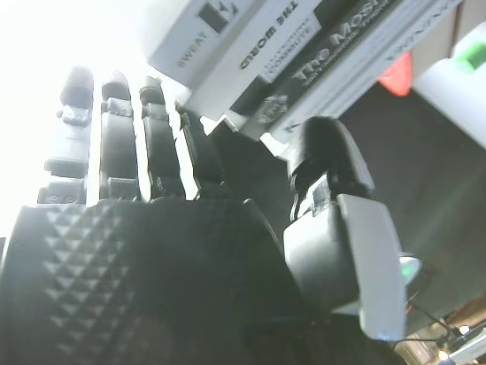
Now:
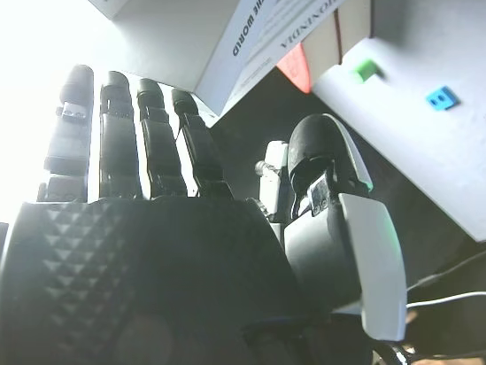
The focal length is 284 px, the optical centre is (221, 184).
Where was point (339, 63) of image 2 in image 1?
[448, 56]
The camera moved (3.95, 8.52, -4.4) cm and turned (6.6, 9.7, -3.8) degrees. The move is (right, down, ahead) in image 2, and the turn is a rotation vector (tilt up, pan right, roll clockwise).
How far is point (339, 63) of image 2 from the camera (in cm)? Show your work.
In image 1: (448, 56)
Lens distortion: too large to triangulate
Depth by eye ≈ 41.1 cm
